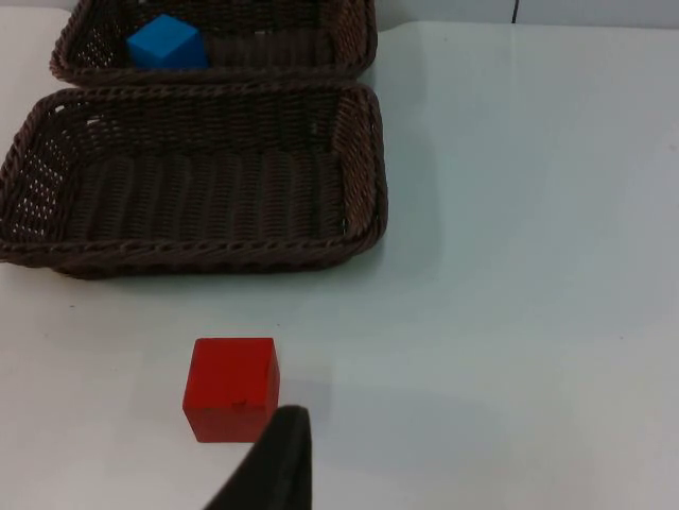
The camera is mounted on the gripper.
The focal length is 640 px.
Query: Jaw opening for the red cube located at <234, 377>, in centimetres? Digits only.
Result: 5.8
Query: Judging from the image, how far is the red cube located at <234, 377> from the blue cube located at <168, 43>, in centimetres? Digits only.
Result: 34.7
